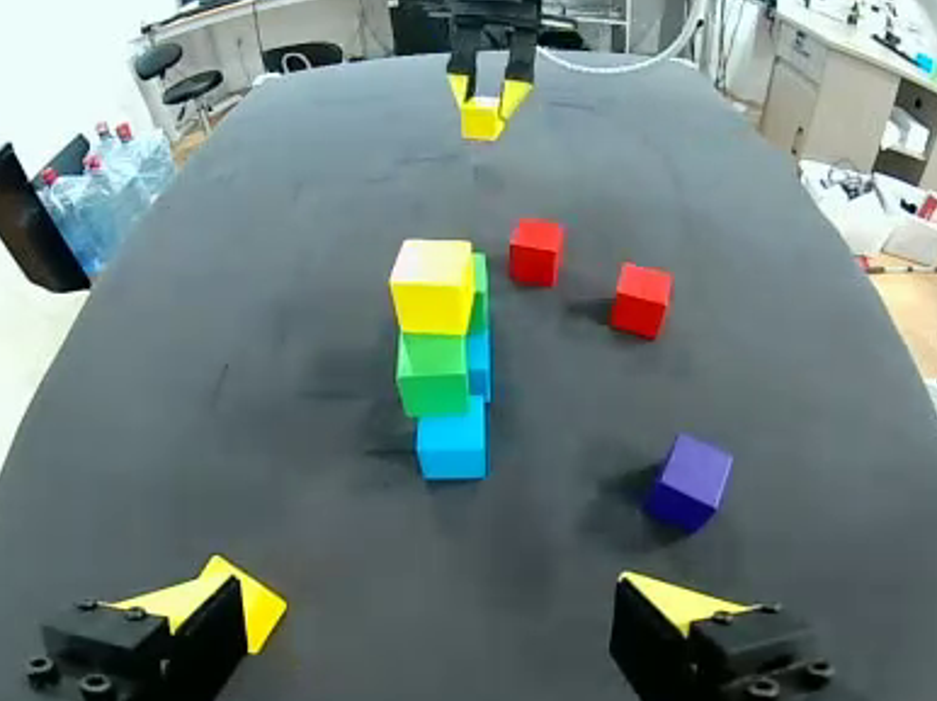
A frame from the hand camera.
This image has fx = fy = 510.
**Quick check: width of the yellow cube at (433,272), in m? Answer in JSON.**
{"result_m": 0.033}

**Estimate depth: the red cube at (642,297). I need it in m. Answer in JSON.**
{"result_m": 0.270}

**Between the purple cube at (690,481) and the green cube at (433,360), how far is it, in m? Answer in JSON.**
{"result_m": 0.126}

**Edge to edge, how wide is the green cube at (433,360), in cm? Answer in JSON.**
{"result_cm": 3.0}

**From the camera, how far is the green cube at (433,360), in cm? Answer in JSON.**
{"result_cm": 21.8}

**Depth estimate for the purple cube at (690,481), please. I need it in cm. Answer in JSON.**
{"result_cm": 20.2}

